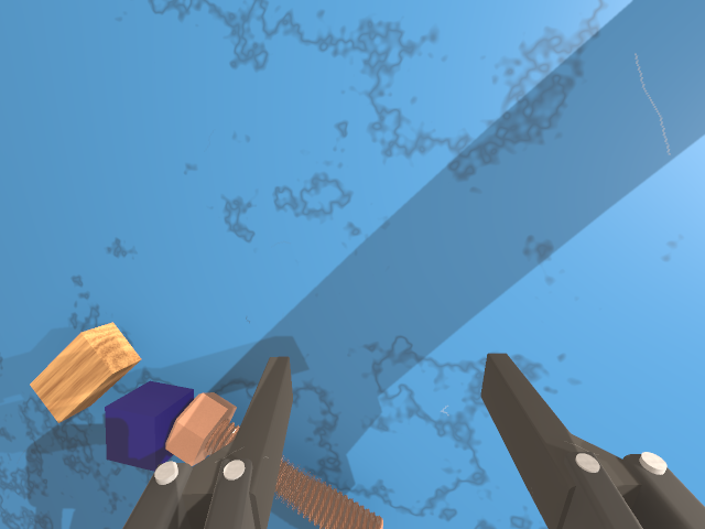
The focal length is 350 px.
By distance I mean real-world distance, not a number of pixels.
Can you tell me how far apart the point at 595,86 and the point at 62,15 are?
11.06 inches

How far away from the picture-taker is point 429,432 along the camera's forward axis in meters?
0.181

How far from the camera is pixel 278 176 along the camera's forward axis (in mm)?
182

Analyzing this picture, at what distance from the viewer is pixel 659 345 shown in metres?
0.154

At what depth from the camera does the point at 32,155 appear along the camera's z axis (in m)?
0.213

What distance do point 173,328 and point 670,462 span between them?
0.263 meters

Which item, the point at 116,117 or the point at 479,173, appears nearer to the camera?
the point at 479,173

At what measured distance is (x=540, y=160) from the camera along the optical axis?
0.155 meters

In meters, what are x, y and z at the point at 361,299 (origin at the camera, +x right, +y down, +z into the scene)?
(0.005, 0.018, 0.180)

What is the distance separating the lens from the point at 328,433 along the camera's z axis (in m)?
0.193

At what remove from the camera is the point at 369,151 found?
17.0 cm

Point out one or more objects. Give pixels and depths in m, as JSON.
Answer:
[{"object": "bolt", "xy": [313, 497], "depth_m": 0.177}, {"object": "block", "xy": [85, 370], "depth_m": 0.198}]

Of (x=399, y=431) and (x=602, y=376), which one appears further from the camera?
(x=399, y=431)

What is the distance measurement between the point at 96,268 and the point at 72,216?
0.035m

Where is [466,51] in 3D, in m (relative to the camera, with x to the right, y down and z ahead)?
(0.051, -0.096, 0.156)

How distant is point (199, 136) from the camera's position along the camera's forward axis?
188 mm

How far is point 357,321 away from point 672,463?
0.520ft
